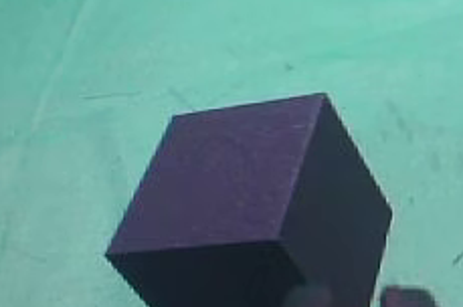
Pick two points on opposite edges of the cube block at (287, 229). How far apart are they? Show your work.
Physical span ≈ 8.2 cm
Edge pixels: (118, 227), (387, 231)
Span in the image = √((387 − 118)² + (231 − 227)²) = 269 px
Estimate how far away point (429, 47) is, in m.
0.371
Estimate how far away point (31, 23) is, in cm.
52.7
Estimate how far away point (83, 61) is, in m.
0.471
